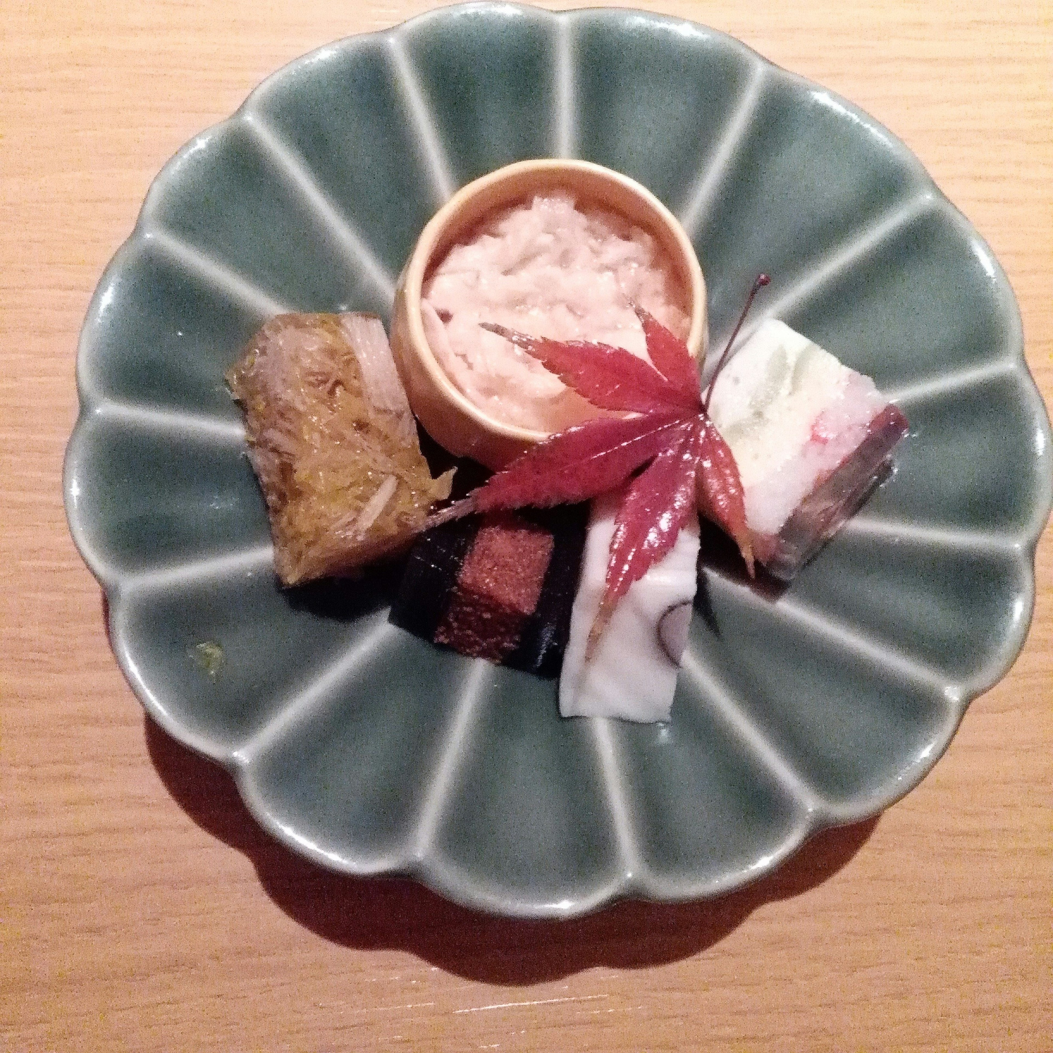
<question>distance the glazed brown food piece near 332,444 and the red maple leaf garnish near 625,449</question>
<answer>Around 5.0 centimeters, point to point.</answer>
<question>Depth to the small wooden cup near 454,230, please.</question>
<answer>26.1 centimeters from the camera.</answer>
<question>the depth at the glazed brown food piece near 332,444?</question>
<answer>Looks like 25.1 centimeters.</answer>
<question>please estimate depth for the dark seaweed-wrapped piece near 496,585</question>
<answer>25.1 centimeters.</answer>
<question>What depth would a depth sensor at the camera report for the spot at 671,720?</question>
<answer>Close to 25.5 centimeters.</answer>
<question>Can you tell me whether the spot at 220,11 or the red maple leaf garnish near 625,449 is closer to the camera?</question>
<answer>That would be the red maple leaf garnish near 625,449.</answer>
